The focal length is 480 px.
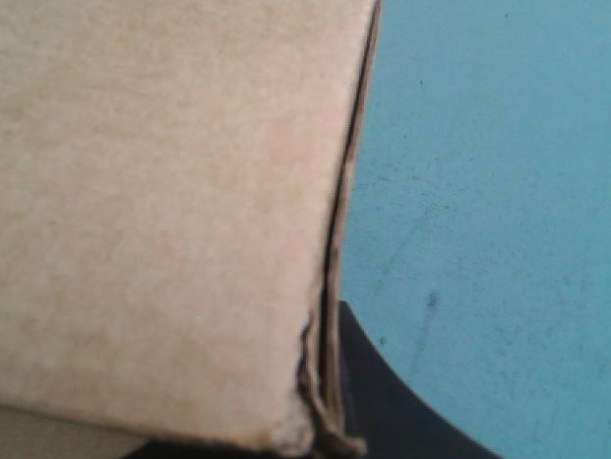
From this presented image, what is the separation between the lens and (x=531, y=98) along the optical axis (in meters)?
0.329

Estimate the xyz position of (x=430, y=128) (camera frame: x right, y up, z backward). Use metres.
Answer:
(0.082, 0.066, -0.317)

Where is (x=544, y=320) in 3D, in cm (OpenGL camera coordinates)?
(13.8, -5.2, -28.5)

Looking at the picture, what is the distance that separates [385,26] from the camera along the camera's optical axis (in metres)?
0.338

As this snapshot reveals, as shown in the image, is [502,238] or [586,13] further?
[586,13]

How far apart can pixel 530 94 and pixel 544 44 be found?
44 mm

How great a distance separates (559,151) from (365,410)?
29.9 cm

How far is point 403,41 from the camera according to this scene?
1.099 feet

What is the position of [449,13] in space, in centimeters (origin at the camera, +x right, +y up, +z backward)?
(10.3, 15.5, -34.5)

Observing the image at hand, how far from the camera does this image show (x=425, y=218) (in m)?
0.299

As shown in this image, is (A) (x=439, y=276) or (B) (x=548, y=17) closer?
(A) (x=439, y=276)

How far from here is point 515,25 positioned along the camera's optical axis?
1.134 ft

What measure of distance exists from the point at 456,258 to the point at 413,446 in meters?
0.240

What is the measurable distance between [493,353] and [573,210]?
4.17 inches

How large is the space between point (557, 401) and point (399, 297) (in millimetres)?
100

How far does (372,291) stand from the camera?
284 millimetres

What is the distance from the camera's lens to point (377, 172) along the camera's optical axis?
306 mm

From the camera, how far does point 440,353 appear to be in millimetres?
276

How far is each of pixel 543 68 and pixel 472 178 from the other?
10.3 centimetres

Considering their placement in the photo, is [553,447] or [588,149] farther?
[588,149]

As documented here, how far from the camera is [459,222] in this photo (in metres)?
0.300
